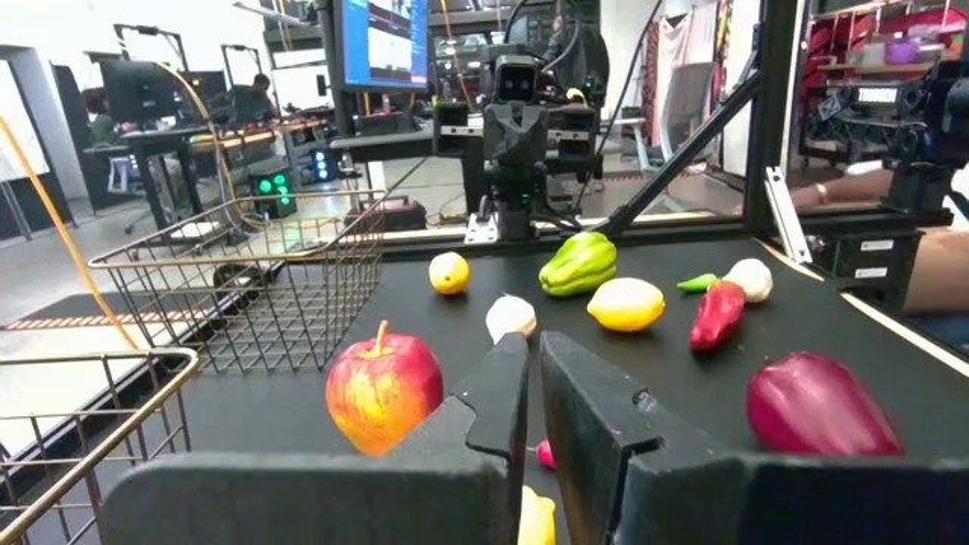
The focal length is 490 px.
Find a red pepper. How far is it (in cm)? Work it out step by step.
Location: (721, 303)
Endpoints: (699, 311), (737, 324)
Span in the image = √((737 - 699)² + (324 - 311)²) = 40 px
True span ≈ 3.6 cm
Distance = focal length · true span / span in the image = 490 · 3.6 / 40 = 44.1 cm
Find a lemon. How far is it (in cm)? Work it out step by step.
Location: (627, 303)
Endpoints: (588, 305), (663, 305)
Span in the image = 663 - 588 = 75 px
True span ≈ 7.1 cm
Distance = focal length · true span / span in the image = 490 · 7.1 / 75 = 46.4 cm
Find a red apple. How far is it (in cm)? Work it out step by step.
Location: (385, 385)
Endpoints: (337, 426), (427, 347)
Span in the image = √((427 - 337)² + (426 - 347)²) = 120 px
True span ≈ 7.7 cm
Distance = focal length · true span / span in the image = 490 · 7.7 / 120 = 31.4 cm
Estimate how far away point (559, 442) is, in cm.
8.3
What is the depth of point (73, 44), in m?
3.557
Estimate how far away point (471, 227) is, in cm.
78.9
